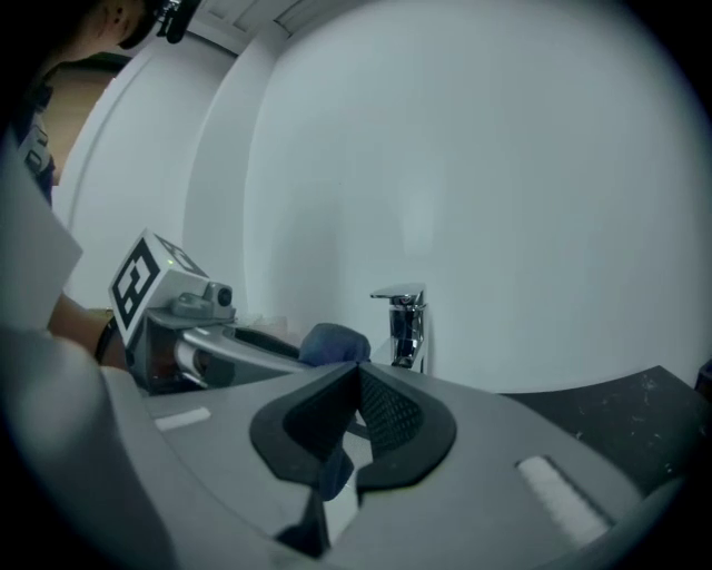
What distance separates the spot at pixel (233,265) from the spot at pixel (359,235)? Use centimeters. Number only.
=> 44.5
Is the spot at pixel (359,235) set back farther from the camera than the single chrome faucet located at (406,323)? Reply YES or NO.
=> YES
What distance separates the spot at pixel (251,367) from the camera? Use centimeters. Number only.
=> 8.6
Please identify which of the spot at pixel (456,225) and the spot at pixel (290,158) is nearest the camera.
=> spot at pixel (456,225)
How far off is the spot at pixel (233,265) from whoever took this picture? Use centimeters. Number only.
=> 47.1
